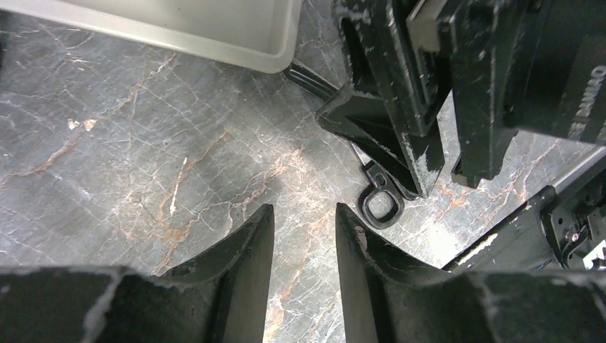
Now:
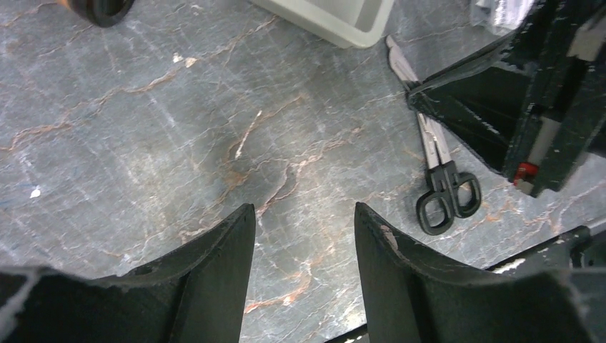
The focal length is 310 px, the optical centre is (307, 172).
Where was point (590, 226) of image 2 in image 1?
[554, 184]
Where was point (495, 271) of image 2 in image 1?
[468, 254]
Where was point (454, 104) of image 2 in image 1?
moved
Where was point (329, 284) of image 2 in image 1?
[304, 313]
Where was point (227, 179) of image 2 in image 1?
[167, 238]
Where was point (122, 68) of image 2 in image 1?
[8, 151]
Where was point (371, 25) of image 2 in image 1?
[279, 46]
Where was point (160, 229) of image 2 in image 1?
hidden
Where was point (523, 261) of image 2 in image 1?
[496, 236]
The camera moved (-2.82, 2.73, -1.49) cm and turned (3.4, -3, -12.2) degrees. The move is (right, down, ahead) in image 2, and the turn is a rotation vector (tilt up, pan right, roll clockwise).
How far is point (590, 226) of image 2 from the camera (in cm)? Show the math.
Match in image 1: (554, 184)
Lens distortion: small
With the camera's turn undone = (554, 184) rotated by (-3.4, 3, 12.2) degrees = (573, 260)
Disparity in y = 260 − 226 = 34 px
Pixels from centre = 260 − 172 = 88 px
Depth = (focal length × move down − pixels from centre × move ahead) ÷ disparity = (310 × 2.73 − 88 × (-1.49)) ÷ 34 = (846.3 − (-131.12)) ÷ 34 = 977.42 ÷ 34 = 28.7 cm
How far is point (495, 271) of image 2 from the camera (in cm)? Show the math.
Match in image 1: (468, 254)
Lens distortion: small
With the camera's turn undone = (468, 254) rotated by (-3.4, 3, 12.2) degrees = (469, 312)
Disparity in y = 312 − 271 = 41 px
Pixels from centre = 312 − 172 = 140 px
Depth = (focal length × move down − pixels from centre × move ahead) ÷ disparity = (310 × 2.73 − 140 × (-1.49)) ÷ 41 = (846.3 − (-208.6)) ÷ 41 = 1054.9 ÷ 41 = 25.7 cm
